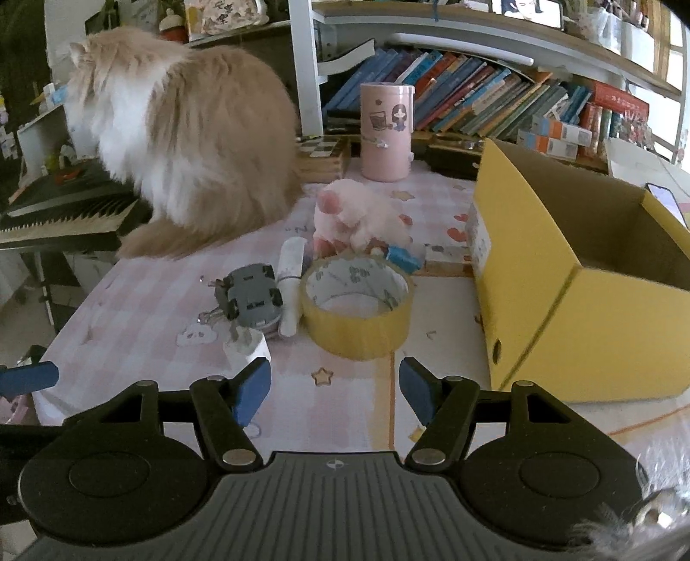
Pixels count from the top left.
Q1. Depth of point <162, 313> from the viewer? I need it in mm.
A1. 298 millimeters.

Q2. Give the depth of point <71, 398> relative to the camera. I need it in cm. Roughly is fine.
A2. 21 centimeters.

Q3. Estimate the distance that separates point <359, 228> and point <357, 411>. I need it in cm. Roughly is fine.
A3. 17 centimeters.

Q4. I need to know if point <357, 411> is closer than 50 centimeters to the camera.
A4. Yep.

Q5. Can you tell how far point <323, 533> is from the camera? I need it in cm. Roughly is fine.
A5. 4 centimeters.

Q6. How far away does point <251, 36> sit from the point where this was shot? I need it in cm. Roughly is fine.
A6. 58 centimeters.

